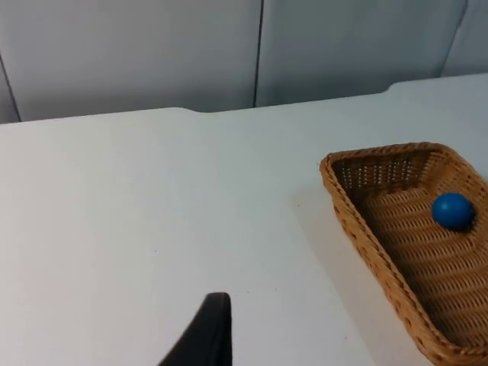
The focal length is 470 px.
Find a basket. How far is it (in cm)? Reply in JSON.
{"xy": [358, 222], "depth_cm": 51.3}
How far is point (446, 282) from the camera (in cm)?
52.7
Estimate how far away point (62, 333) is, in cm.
46.5
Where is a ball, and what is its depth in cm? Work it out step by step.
Pixel: (453, 211)
Edges: (453, 193), (453, 230)
Apparent size = 230 − 193 = 37 px
True size ≈ 4.6 cm
Depth = focal length × true size ÷ apparent size = 470 × 4.6 ÷ 37 = 58.4 cm
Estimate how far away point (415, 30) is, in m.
0.893
